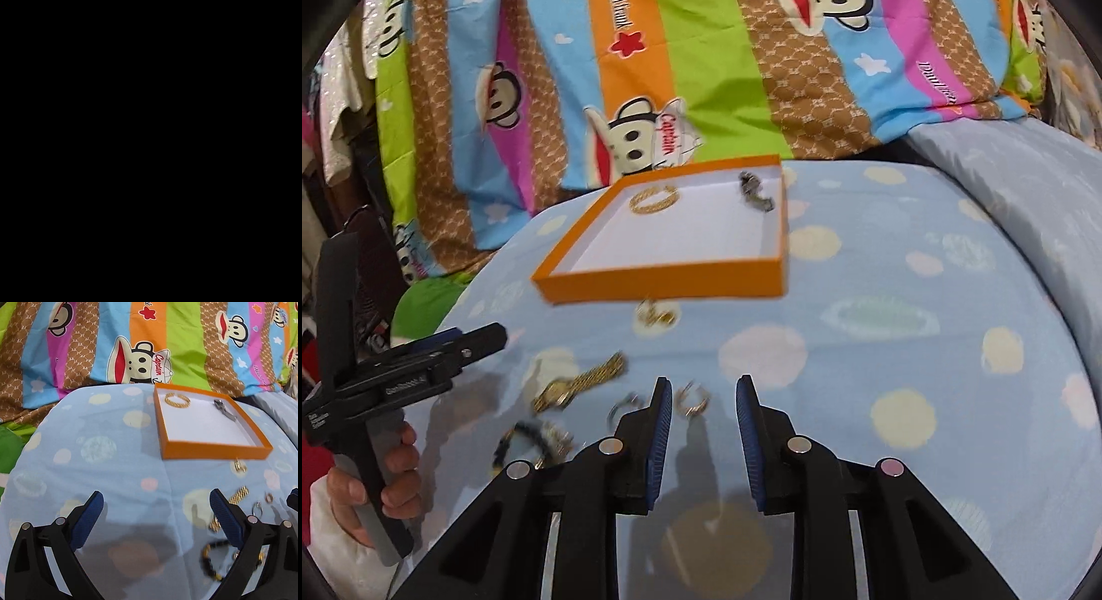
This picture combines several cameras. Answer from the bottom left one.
camera-to-bright striped monkey-print quilt seen at column 132, row 347 distance	343 millimeters
est. distance the bright striped monkey-print quilt seen at column 132, row 347 to the orange tray seen at column 215, row 448	380 millimeters
the gold watch seen at column 239, row 494 camera depth	151 millimeters
closest to lens, the surface at column 172, row 356 or the surface at column 183, row 458	the surface at column 183, row 458
the gold earring seen at column 239, row 465 distance to camera	186 millimeters
